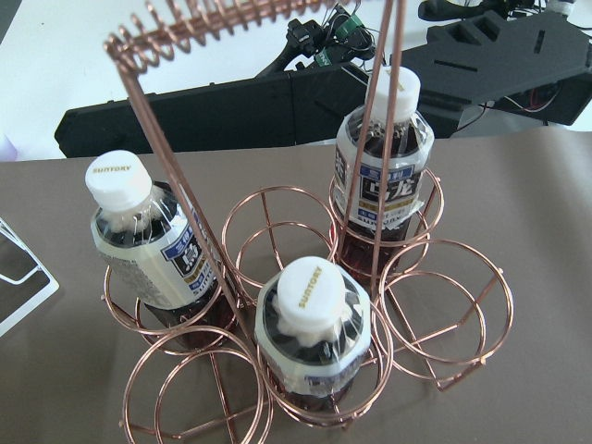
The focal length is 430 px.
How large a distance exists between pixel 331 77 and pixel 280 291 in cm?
38.6

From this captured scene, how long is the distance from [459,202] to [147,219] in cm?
33.6

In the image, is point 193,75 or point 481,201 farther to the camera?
point 193,75

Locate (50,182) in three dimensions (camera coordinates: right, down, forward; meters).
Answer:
(-0.286, -0.049, 0.499)

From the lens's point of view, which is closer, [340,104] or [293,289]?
[293,289]

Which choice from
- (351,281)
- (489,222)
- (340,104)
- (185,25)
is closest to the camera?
(185,25)

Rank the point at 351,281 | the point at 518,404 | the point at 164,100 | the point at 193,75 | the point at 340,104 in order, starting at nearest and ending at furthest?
the point at 351,281 < the point at 518,404 < the point at 164,100 < the point at 340,104 < the point at 193,75

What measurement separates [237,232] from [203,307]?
147 millimetres

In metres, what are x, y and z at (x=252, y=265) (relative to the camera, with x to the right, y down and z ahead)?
(-0.044, 0.041, 0.434)

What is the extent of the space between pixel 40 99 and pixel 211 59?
0.972 feet

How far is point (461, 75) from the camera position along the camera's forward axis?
20.47 inches

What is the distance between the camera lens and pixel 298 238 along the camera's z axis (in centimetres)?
44.9

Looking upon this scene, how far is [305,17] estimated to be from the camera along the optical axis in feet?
2.617

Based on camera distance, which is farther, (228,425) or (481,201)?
(481,201)

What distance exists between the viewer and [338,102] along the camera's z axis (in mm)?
546

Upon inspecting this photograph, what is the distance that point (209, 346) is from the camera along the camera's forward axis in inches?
13.46

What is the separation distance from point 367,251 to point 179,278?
15.1 centimetres

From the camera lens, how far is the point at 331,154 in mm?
499

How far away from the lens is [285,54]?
64.0 cm

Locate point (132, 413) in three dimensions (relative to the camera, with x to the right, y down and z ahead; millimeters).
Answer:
(-140, 162, 368)

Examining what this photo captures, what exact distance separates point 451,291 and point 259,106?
308 mm

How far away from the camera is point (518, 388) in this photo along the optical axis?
36.3 cm

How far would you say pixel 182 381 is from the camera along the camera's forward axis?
380 mm
